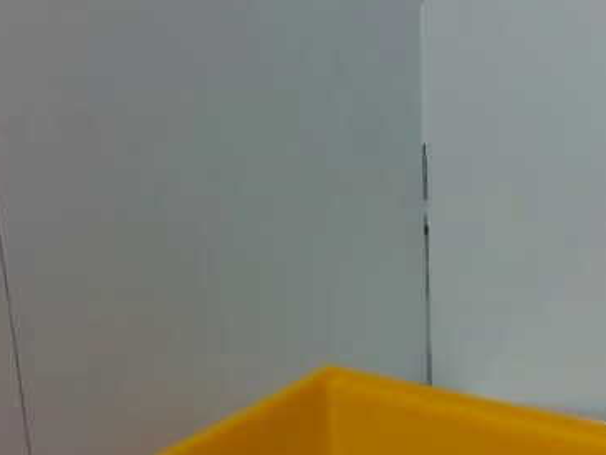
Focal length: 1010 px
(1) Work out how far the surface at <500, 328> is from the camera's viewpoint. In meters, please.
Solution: 0.803 meters
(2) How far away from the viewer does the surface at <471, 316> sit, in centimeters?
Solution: 81.1 centimeters
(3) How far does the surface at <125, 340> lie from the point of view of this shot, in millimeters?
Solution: 543 millimeters
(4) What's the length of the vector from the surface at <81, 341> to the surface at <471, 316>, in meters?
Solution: 0.385 meters
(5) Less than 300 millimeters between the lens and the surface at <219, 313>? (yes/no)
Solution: no
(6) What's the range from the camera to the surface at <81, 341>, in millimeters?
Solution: 519 millimeters
